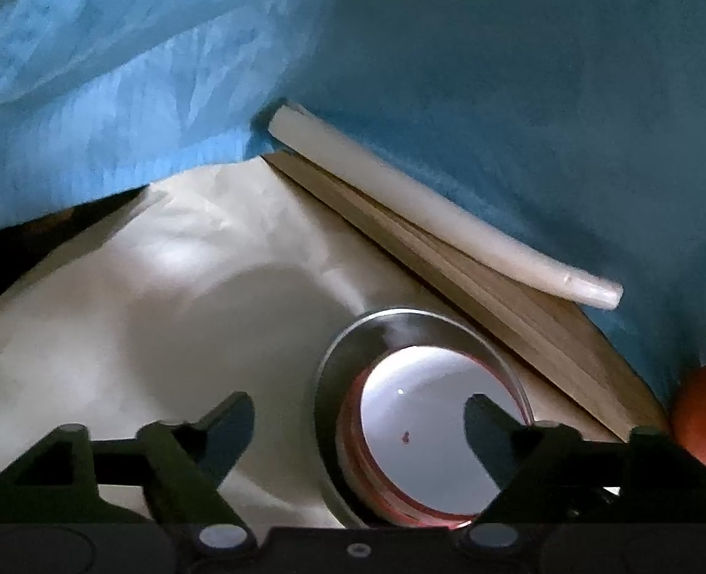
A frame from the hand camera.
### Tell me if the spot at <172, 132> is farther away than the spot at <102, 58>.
yep

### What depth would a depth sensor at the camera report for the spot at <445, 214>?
9.3 inches

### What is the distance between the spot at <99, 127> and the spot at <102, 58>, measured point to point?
2.4 inches

